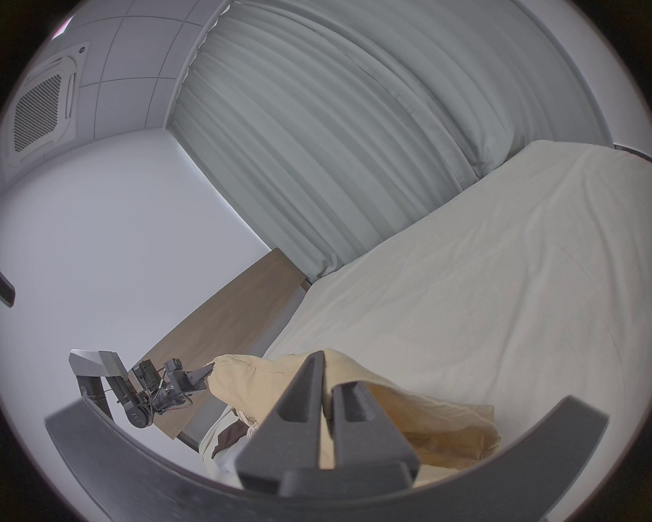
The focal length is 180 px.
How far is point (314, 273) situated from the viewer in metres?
1.517

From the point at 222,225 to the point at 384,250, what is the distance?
1.335 metres

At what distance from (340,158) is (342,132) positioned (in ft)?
0.556

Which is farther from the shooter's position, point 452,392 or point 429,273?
point 429,273

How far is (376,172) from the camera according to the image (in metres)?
1.002

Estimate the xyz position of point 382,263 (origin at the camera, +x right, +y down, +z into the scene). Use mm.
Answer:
(301, 9, 911)

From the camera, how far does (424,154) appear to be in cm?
85.6

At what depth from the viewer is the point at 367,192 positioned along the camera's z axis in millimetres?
1068

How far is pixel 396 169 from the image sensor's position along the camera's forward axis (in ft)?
3.102

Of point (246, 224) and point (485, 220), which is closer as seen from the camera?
point (485, 220)

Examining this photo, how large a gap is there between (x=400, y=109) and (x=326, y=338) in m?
1.238

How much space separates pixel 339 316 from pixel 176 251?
4.008 ft

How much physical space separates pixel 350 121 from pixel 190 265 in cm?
143.0

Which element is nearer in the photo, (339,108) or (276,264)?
(339,108)

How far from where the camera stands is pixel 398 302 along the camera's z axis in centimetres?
54.4

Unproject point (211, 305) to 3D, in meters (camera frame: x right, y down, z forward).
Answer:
(-0.726, 0.281, 0.990)

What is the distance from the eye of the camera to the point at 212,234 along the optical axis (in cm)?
130.4

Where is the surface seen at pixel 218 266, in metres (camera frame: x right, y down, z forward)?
(-0.815, 0.041, 1.219)

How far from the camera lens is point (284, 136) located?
1063mm

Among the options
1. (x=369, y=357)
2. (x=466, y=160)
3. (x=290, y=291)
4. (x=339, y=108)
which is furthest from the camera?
(x=290, y=291)

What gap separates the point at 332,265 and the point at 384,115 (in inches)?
44.51

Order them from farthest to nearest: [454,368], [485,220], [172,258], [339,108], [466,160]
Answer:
[172,258], [339,108], [466,160], [485,220], [454,368]

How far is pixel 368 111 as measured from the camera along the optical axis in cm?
81.8
